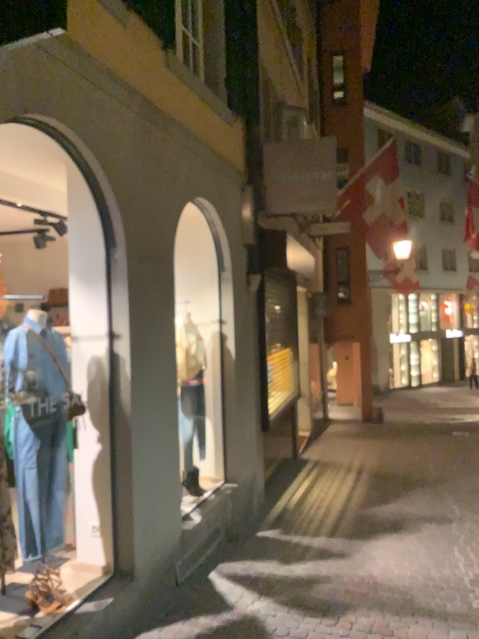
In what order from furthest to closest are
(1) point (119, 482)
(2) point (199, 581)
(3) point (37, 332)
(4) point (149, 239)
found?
(2) point (199, 581), (4) point (149, 239), (1) point (119, 482), (3) point (37, 332)

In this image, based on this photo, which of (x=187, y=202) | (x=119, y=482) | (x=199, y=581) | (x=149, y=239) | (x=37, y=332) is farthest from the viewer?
(x=187, y=202)

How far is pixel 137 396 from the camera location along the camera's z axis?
3.38 meters

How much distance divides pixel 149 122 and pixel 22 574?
2851mm

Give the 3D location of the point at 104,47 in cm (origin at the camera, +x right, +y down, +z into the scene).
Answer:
(-78, -154, 314)

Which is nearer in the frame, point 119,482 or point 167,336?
point 119,482

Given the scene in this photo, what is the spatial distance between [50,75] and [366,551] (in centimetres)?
412

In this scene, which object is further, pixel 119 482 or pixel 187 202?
pixel 187 202

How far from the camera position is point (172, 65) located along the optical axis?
4.08 meters

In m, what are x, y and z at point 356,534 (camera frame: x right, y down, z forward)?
(1.06, 1.98, 4.81)

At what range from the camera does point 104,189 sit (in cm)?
324

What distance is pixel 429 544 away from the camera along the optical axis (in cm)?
465

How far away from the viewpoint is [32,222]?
4.17 meters

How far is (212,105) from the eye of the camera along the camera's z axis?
490 cm

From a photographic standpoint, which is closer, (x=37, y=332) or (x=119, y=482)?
(x=37, y=332)

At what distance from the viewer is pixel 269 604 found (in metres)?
3.50

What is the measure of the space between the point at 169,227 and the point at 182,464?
5.88 ft

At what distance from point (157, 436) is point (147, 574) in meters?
0.85

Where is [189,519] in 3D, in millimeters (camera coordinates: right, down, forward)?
(-383, 1622, 4234)

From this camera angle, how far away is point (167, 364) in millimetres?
3660

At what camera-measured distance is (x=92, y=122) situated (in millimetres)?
3039

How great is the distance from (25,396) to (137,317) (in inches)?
35.4

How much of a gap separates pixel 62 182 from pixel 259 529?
3370 mm
